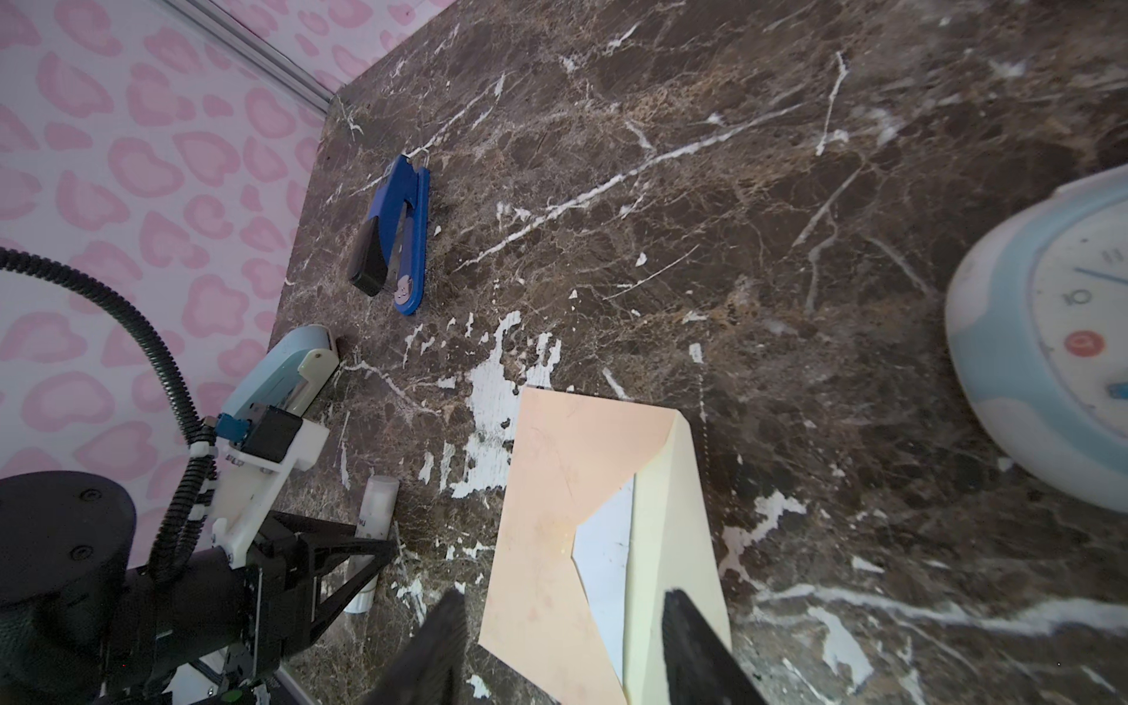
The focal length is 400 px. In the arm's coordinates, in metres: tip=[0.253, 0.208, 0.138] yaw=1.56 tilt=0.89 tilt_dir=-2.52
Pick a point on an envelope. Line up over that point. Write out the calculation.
Envelope: at (597, 451)
Spot straight below the gripper: (710, 507)
Offset right in the picture ≈ -0.064 m
Offset up in the picture ≈ 0.025 m
Picture right, in the arm's axes = (cos(yaw), sin(yaw)) = (cos(1.56), sin(1.56)) = (0.011, 1.000)
Picture up, in the arm's axes = (-sin(yaw), cos(yaw)) = (-1.000, 0.011)
Move = offset right * picture right + offset up * picture up = -0.064 * (0.011, 1.000) + 0.025 * (-1.000, 0.011) = (-0.026, -0.064) m
New position = tip + move = (0.253, 0.208) + (-0.026, -0.064) = (0.227, 0.144) m
Length of the move = sqrt((-0.026)^2 + (-0.064)^2) = 0.069 m
Lined up before moving (within 0.02 m)? 0.069 >= 0.02, so no
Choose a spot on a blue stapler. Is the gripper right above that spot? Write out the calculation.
Blue stapler: at (385, 245)
Spot straight below the gripper: (710, 507)
Offset right in the picture ≈ -0.264 m
Offset up in the picture ≈ 0.196 m
Picture right, in the arm's axes = (cos(yaw), sin(yaw)) = (cos(1.56), sin(1.56)) = (0.011, 1.000)
Picture up, in the arm's axes = (-sin(yaw), cos(yaw)) = (-1.000, 0.011)
Move = offset right * picture right + offset up * picture up = -0.264 * (0.011, 1.000) + 0.196 * (-1.000, 0.011) = (-0.199, -0.262) m
New position = tip + move = (0.253, 0.208) + (-0.199, -0.262) = (0.054, -0.054) m
Length of the move = sqrt((-0.199)^2 + (-0.262)^2) = 0.329 m
Lined up (within 0.02 m)? 0.329 >= 0.02, so no
